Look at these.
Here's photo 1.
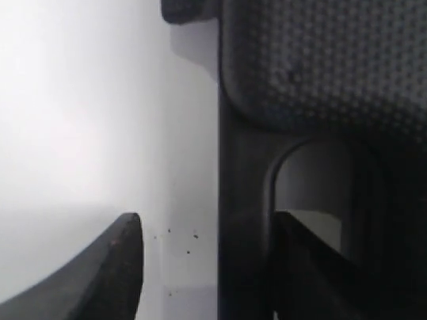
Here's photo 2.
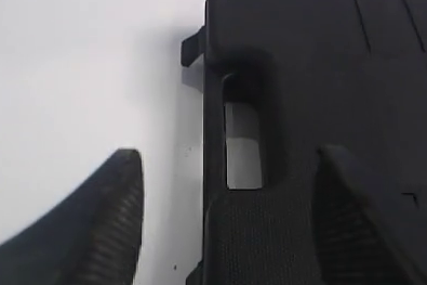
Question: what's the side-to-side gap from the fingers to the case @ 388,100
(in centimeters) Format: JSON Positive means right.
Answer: {"right_cm": 10.3}

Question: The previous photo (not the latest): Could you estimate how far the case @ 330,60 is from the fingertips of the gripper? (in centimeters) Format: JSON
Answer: {"result_cm": 7.1}

